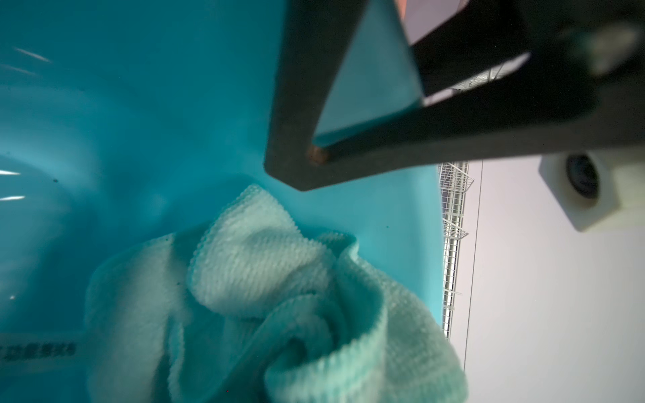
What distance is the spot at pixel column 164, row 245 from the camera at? 4.1 in
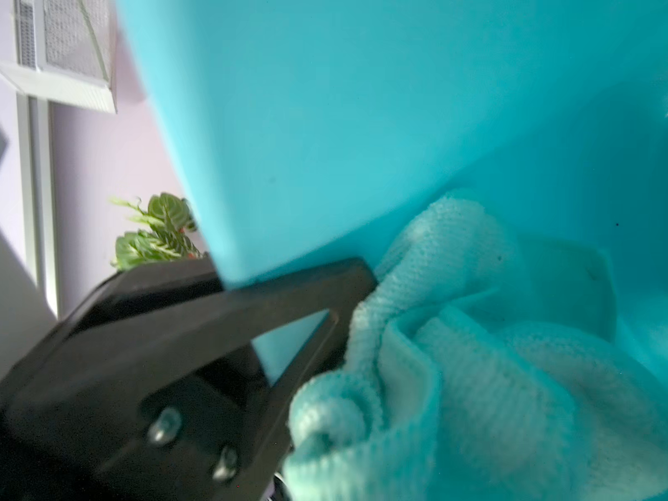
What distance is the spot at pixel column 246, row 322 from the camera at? 2.7 in
